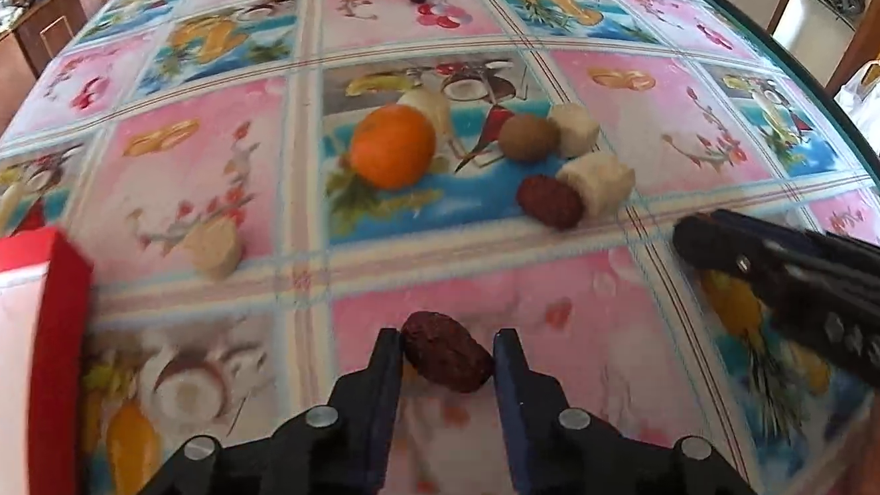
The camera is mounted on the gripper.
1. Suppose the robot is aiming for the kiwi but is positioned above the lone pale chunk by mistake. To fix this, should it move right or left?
right
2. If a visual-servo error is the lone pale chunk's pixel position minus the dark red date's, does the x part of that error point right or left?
left
